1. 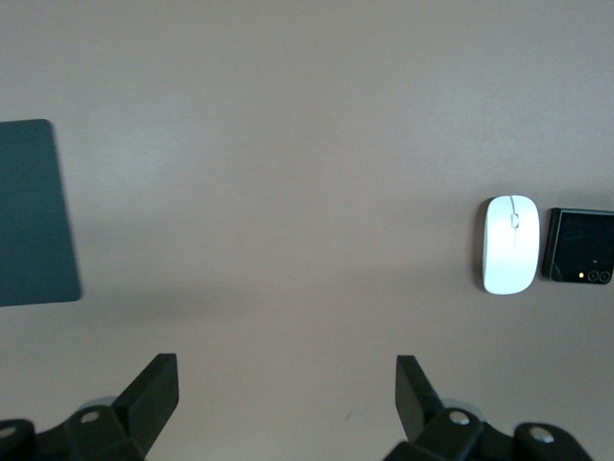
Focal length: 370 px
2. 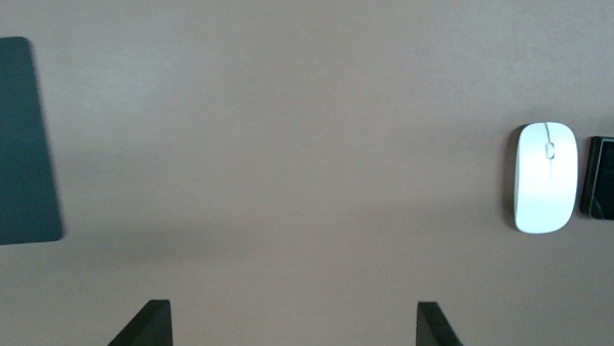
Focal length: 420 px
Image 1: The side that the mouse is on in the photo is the right.
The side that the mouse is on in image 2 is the right.
